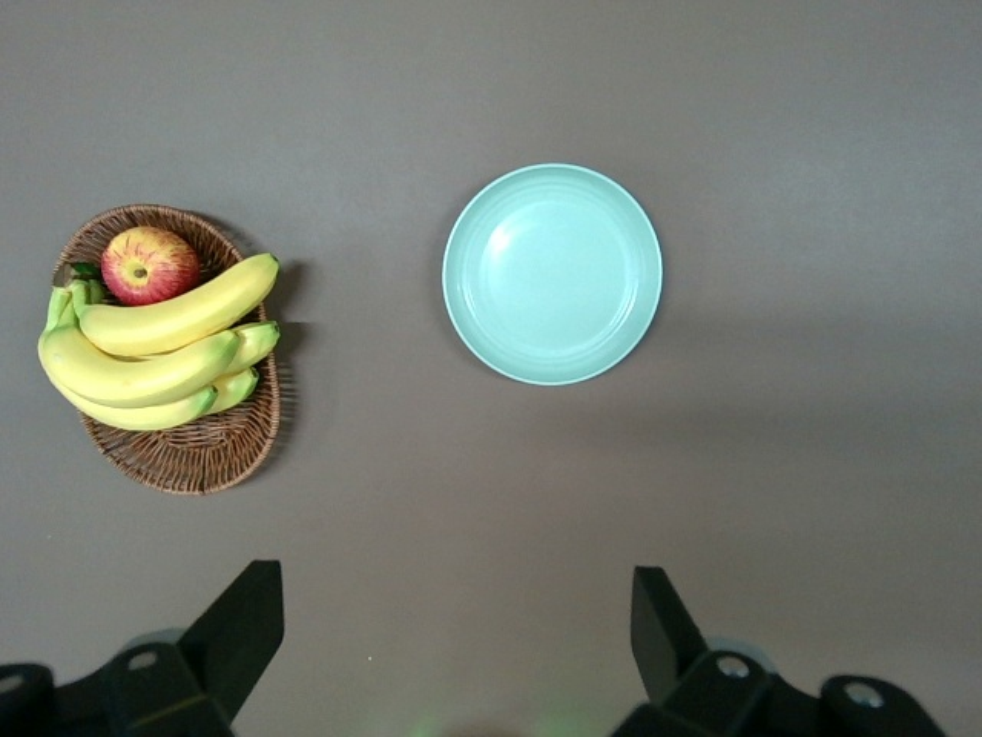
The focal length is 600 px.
**In this image, is the plate seen at (554,254) less than 100 cm from the tips of the fingers?**
yes

